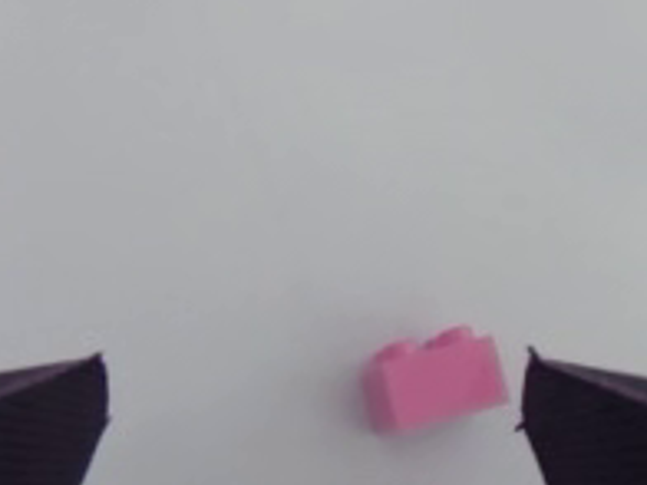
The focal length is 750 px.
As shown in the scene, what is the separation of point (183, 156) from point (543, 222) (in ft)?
0.389

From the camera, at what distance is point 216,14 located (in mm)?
246

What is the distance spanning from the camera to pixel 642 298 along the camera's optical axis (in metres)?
0.237

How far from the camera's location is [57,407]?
0.090m

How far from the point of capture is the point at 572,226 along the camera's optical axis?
9.48 inches

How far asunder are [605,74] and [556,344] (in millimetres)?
103

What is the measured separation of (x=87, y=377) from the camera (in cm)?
10.0

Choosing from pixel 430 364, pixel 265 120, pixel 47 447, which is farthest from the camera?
pixel 265 120

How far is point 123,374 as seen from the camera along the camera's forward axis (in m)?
0.212

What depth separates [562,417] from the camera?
0.096 m

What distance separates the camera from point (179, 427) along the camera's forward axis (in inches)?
8.28

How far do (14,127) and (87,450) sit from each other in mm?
158

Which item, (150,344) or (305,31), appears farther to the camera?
(305,31)

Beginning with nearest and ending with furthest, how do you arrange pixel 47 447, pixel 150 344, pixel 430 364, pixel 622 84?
1. pixel 47 447
2. pixel 430 364
3. pixel 150 344
4. pixel 622 84

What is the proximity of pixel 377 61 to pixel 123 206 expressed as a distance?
98 millimetres

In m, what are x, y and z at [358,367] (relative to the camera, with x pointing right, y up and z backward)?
(0.010, -0.037, -0.221)

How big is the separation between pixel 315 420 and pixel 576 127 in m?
0.135

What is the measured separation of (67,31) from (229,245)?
94 mm

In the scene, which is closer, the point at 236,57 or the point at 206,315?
the point at 206,315

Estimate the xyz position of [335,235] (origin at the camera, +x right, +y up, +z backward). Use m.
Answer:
(0.004, 0.002, -0.230)

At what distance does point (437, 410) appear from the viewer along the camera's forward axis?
0.618 feet

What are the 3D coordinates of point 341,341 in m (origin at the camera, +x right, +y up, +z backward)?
(0.005, -0.030, -0.222)

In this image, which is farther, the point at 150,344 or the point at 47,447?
the point at 150,344
